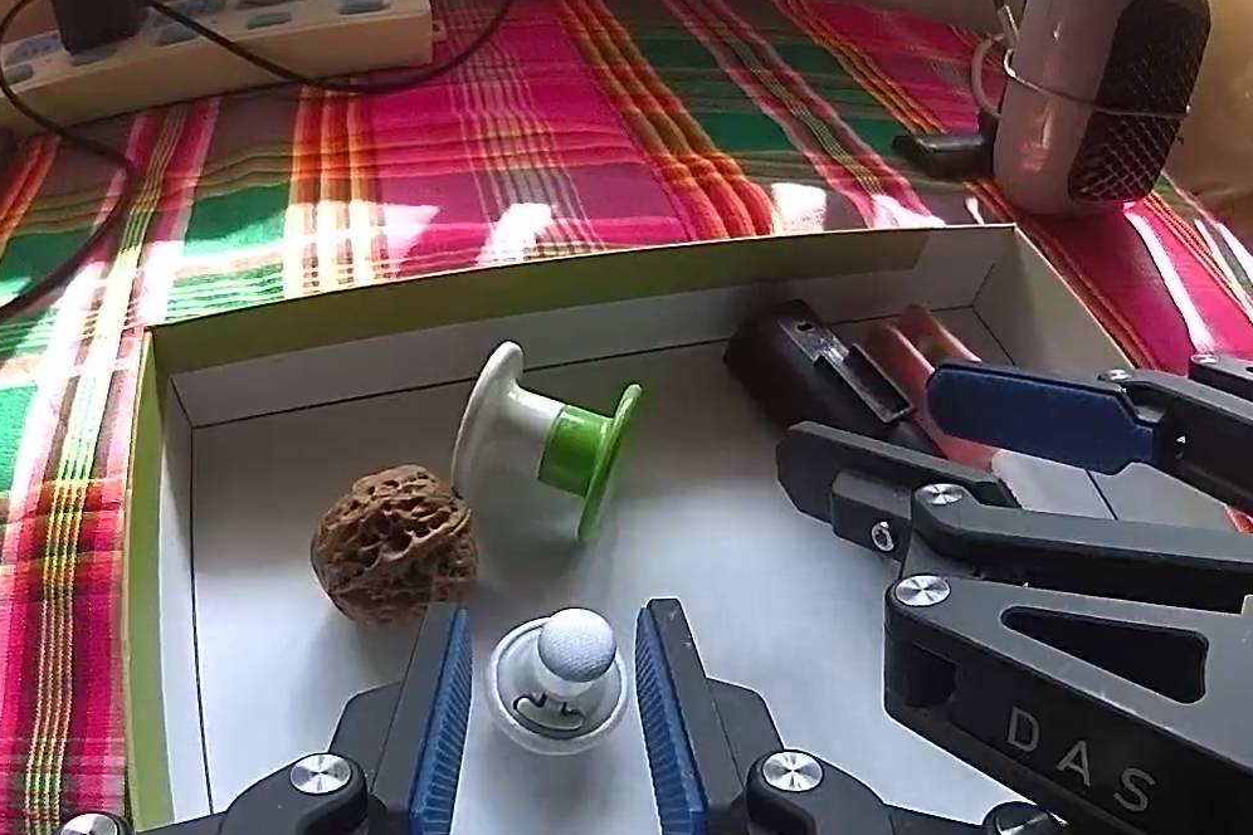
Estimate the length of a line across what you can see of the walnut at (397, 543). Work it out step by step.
Actual size ~ 3.0 cm
Opposite edges: (321, 583), (467, 508)
Size in the image = sqrt((467 - 321)**2 + (583 - 508)**2) = 164 px
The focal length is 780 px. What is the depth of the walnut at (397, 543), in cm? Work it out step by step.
Depth = focal length * actual size / size in the image = 780 * 3.0 / 164 = 14.3 cm
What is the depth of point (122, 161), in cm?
25.8
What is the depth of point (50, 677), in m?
0.14
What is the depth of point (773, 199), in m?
0.25
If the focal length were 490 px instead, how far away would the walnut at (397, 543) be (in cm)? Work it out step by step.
Depth = focal length * actual size / size in the image = 490 * 3.0 / 164 = 9.0 cm
